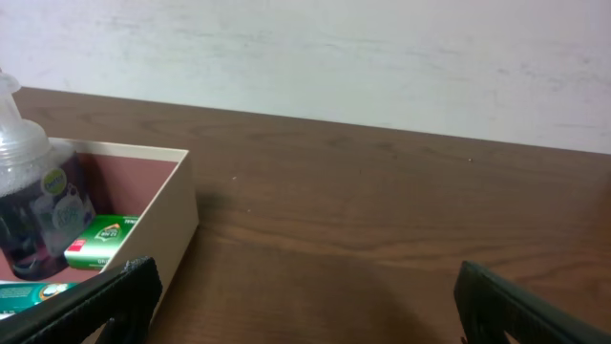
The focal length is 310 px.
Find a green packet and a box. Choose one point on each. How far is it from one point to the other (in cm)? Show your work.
Green packet: pixel (94, 247), depth ~ 26.2 cm
Box: pixel (138, 175), depth ~ 30.3 cm
Gap across the image ~ 6.4 cm
Depth gap = 30.3 - 26.2 = 4.1 cm
Distance = sqrt(gap across the image**2 + depth gap**2) = sqrt(6.4**2 + 4.1**2) = 7.6 cm
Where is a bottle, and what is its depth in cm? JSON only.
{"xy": [48, 213], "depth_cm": 24.8}
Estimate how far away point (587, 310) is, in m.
0.287
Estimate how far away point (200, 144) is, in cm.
49.0
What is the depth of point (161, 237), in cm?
24.3
